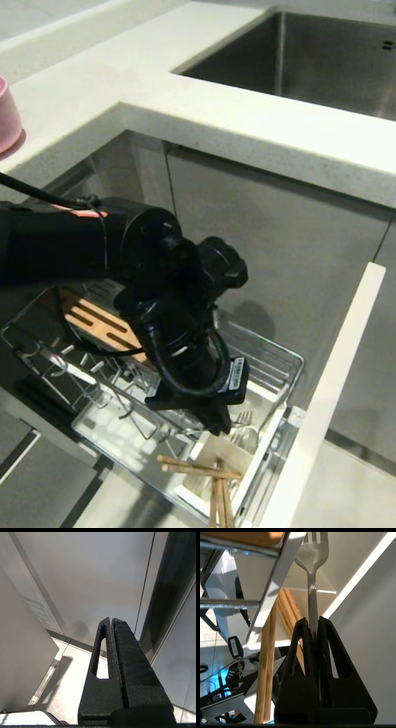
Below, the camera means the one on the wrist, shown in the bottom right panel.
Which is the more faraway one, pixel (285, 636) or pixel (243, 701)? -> Pixel (243, 701)
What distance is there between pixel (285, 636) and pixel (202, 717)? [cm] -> 31.9 centimeters
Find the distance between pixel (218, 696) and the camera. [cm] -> 38.2 centimeters
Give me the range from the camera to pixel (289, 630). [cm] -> 20.4 centimeters
